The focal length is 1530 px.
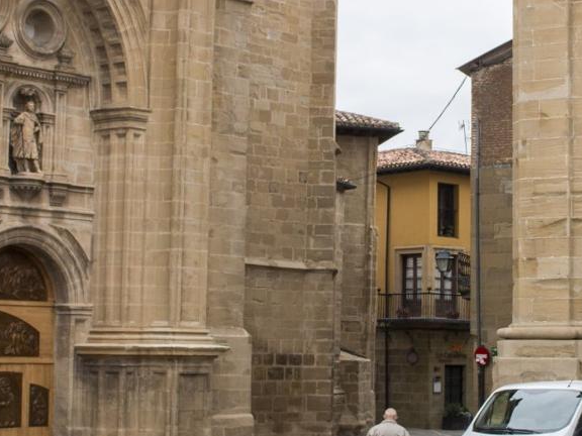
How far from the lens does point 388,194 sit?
55.0m

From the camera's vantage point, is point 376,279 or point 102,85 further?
point 376,279

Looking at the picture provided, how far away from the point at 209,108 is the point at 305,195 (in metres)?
7.62

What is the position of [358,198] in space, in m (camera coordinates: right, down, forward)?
(1.94, -0.57, 44.32)

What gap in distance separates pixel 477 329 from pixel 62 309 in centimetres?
2142

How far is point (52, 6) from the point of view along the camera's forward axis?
26909mm

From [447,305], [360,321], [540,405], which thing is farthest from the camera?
[447,305]

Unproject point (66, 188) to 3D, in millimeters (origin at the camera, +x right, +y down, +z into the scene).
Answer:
(-3877, -519, 26720)

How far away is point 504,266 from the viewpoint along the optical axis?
4595cm

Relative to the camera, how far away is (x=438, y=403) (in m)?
50.5

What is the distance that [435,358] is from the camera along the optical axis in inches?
2026

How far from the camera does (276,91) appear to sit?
34.3 m

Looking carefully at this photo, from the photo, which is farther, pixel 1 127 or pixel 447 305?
pixel 447 305

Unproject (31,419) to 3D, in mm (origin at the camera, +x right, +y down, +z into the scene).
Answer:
(-4405, 3425, 26557)

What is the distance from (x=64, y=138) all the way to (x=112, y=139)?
0.84 m

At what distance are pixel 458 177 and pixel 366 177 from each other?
10828mm

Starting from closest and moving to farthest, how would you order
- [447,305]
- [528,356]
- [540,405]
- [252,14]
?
[540,405]
[528,356]
[252,14]
[447,305]

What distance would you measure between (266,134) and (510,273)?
1462 cm

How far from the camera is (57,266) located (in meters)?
26.7

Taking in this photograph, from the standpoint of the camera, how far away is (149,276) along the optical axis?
87.3 ft

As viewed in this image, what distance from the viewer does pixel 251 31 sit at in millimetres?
33934

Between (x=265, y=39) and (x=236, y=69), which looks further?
(x=265, y=39)

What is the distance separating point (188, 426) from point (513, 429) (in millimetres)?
9444
